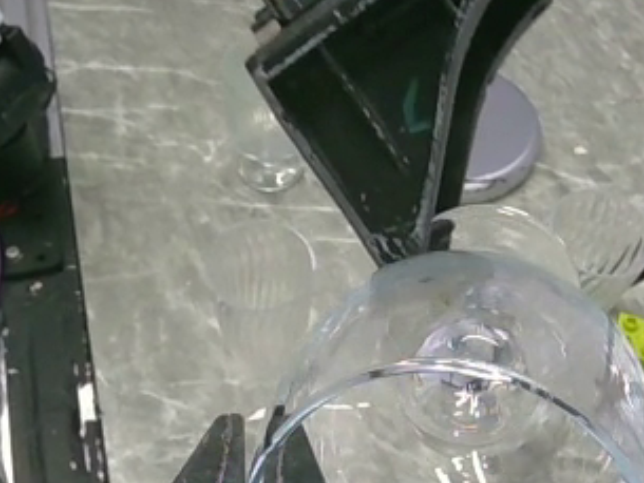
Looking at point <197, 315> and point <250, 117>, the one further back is point <250, 117>.
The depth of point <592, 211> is 45 cm.
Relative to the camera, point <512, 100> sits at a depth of 74 cm.
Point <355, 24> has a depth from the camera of 26 cm.
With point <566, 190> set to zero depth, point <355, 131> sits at -44 cm.
